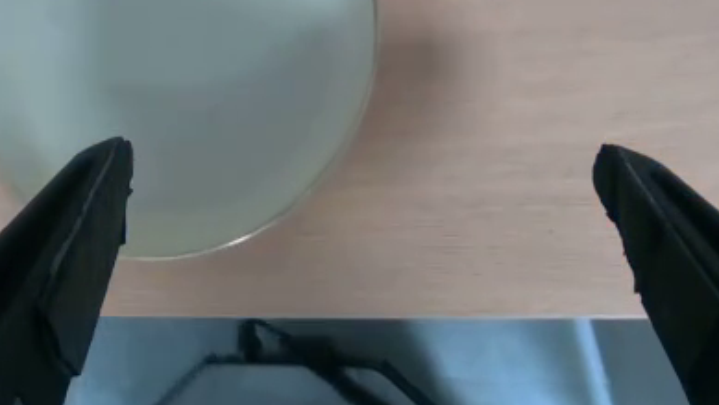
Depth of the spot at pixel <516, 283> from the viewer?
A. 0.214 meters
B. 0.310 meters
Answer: A. 0.214 meters
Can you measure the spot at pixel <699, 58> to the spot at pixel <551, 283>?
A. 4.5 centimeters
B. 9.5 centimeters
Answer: B. 9.5 centimeters
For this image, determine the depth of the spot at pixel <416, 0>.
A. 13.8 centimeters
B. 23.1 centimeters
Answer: B. 23.1 centimeters
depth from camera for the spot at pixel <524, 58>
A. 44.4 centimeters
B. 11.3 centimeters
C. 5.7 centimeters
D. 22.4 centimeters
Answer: D. 22.4 centimeters
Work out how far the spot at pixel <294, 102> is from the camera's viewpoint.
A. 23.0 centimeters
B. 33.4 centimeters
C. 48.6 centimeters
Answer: A. 23.0 centimeters
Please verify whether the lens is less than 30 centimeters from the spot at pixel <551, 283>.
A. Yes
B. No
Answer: A. Yes
